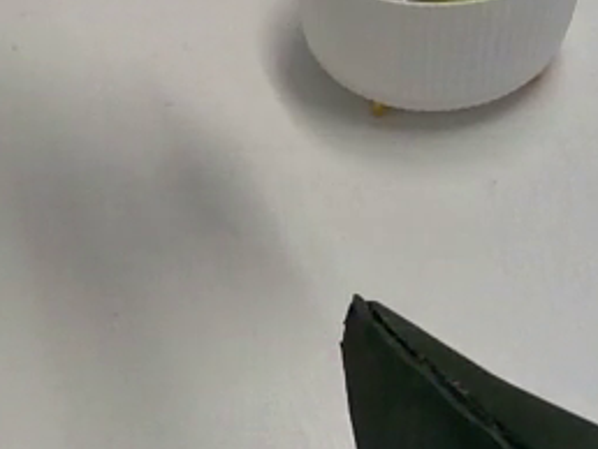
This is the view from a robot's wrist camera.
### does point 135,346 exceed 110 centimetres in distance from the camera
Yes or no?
no

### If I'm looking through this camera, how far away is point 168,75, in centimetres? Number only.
55.4

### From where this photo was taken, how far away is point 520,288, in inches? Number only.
17.9

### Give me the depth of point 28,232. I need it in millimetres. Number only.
491

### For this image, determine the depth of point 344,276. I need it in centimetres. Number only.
46.3

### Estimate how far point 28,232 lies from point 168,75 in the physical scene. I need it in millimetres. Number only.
134

